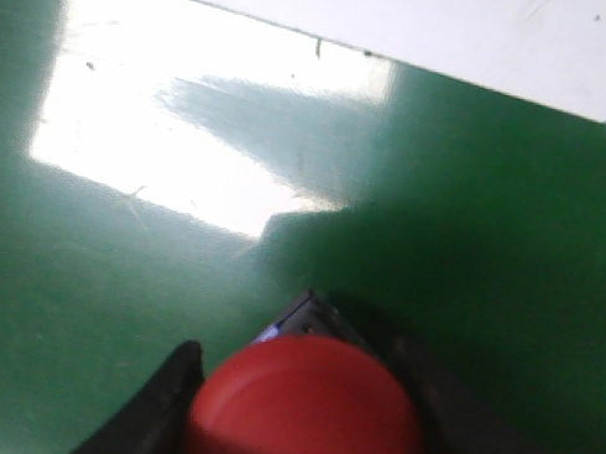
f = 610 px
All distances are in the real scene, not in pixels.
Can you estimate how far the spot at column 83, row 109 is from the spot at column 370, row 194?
Approx. 0.088 meters
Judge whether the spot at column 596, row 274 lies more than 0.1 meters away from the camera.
Yes
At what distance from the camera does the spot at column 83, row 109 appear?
Approx. 0.179 meters
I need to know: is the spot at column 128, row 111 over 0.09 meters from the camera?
Yes
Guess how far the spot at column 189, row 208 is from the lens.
Approx. 0.177 meters
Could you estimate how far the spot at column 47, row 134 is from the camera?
Approx. 0.179 meters
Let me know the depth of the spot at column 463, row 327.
Approx. 0.175 meters
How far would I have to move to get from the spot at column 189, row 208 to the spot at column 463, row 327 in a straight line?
Approx. 0.086 meters
